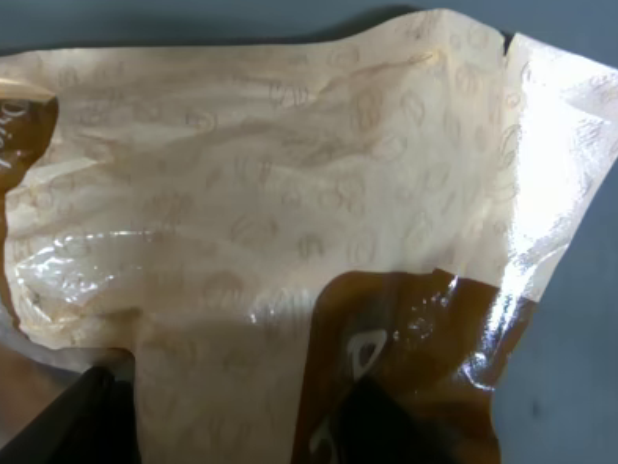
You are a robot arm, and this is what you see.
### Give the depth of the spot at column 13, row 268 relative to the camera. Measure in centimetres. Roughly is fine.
The spot at column 13, row 268 sits about 9 cm away.

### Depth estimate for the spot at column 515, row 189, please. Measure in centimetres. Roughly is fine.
Estimated at 10 cm.

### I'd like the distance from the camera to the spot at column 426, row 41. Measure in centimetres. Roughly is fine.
Roughly 10 cm from the viewpoint.

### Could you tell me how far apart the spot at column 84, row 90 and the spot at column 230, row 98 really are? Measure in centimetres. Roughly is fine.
Best guess: 3 cm.

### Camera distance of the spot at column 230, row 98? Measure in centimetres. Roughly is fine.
10 cm.

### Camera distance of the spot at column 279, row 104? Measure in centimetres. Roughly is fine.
Estimated at 10 cm.

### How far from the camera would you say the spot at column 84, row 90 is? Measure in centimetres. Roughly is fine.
About 9 cm from the camera.

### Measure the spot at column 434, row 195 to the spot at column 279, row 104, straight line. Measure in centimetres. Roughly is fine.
Around 3 cm, point to point.

